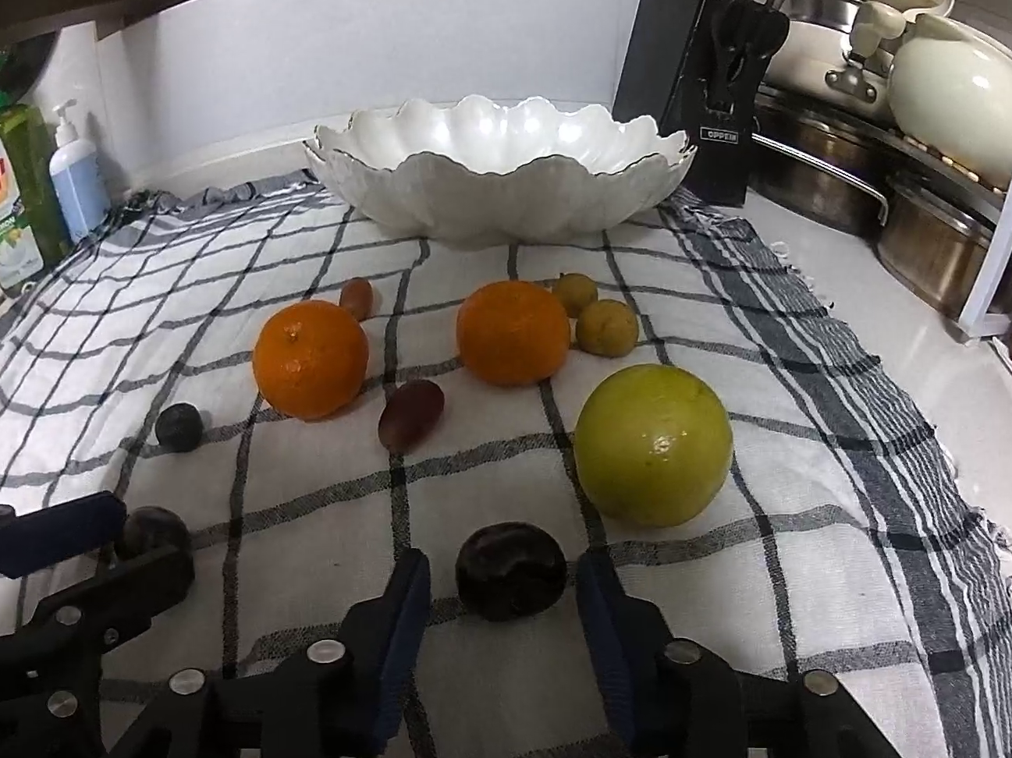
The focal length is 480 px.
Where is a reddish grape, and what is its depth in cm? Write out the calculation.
Position in the image: (411, 412)
Edge pixels: (381, 443), (438, 386)
Span in the image = sqrt((438 - 381)**2 + (443 - 386)**2) = 81 px
True span ~ 3.0 cm
Distance = focal length * true span / span in the image = 480 * 3.0 / 81 = 17.8 cm
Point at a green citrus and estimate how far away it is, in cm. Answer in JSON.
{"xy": [652, 444], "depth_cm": 12.3}
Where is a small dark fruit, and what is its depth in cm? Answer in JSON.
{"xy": [179, 426], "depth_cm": 16.4}
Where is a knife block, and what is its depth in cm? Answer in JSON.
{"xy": [715, 74], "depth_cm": 29.0}
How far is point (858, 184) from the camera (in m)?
0.317
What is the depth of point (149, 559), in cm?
10.5
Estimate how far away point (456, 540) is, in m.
0.145
